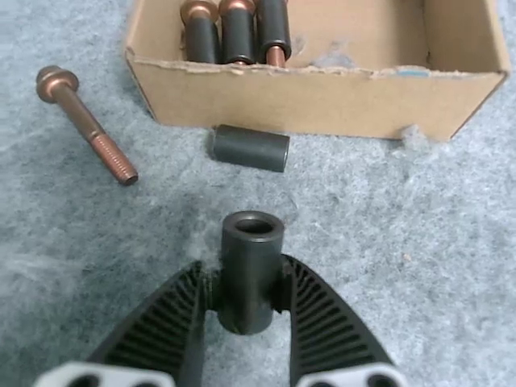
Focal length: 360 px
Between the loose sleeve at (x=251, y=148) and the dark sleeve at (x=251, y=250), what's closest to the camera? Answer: dark sleeve
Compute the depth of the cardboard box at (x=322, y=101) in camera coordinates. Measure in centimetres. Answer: 15.8
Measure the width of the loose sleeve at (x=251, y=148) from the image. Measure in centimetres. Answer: 1.7
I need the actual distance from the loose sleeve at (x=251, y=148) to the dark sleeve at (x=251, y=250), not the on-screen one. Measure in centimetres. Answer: 7.3
